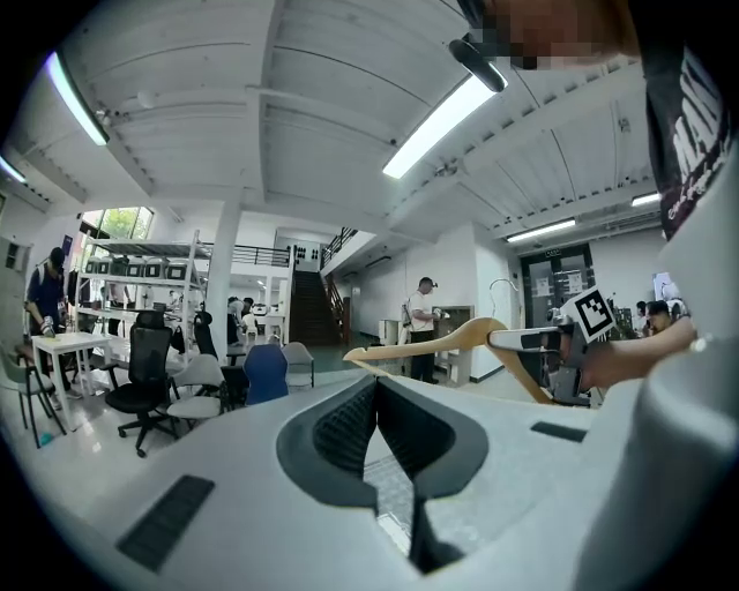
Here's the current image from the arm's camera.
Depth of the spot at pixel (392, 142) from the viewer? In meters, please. 1.409 meters.
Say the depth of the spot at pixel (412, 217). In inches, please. 114.3 inches.
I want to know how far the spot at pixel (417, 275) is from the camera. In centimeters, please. 389.4 centimeters.
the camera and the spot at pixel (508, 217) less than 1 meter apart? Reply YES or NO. NO.
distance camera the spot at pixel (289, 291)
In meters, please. 3.825 meters.
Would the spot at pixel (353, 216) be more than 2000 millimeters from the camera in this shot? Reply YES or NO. YES.
